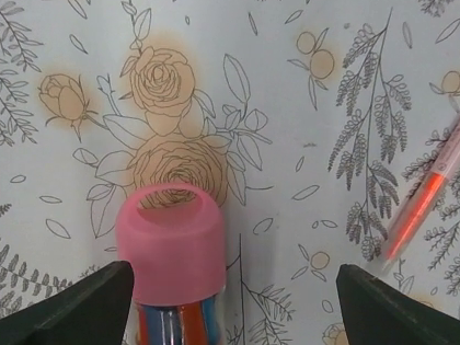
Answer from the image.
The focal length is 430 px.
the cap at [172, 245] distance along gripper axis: 1 cm.
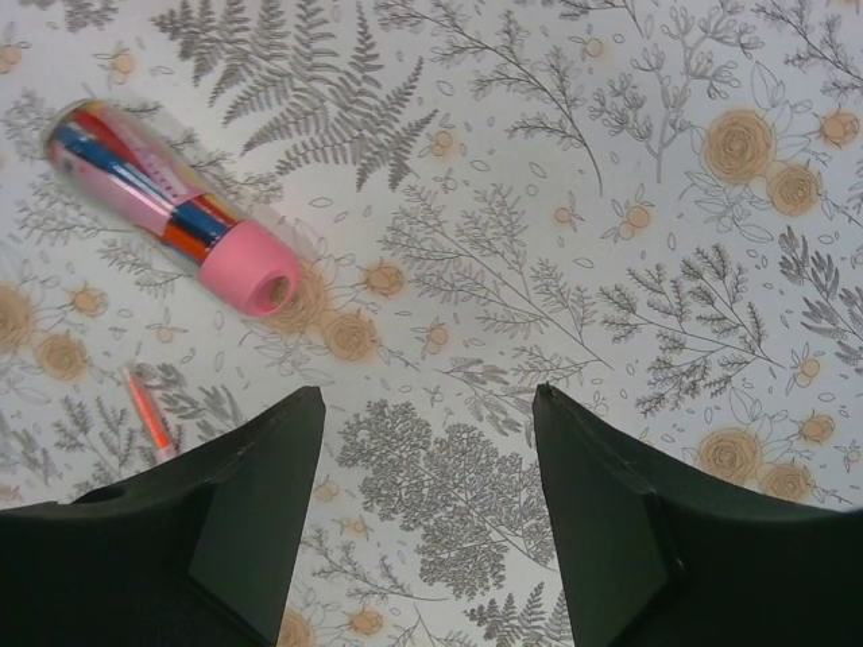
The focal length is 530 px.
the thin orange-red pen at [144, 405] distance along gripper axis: 8 cm.
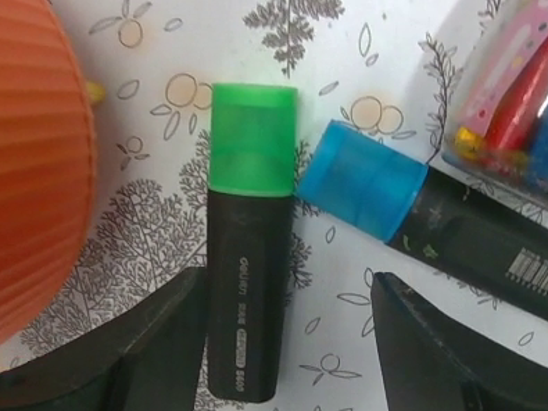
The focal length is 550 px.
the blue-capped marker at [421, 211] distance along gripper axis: 2 cm.
